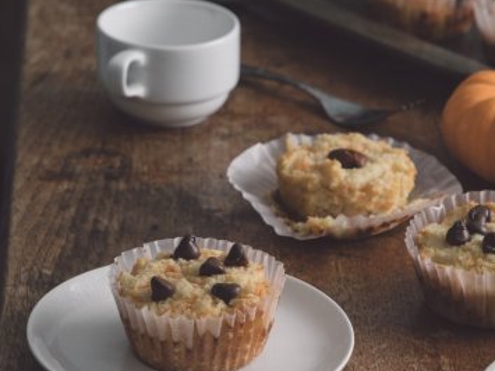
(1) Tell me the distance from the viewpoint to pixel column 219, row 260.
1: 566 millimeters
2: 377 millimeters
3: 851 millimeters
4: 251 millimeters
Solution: 3
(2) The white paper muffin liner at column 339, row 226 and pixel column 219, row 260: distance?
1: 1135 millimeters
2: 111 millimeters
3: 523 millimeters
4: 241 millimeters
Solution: 2
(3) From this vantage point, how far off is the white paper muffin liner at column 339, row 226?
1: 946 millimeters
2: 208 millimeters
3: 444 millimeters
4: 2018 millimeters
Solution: 1
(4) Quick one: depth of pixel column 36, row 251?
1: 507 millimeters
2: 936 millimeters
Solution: 2
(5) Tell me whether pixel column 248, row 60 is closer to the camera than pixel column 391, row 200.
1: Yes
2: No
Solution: 2
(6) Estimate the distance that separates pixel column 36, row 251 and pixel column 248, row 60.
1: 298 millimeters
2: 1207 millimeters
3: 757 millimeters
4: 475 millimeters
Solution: 1
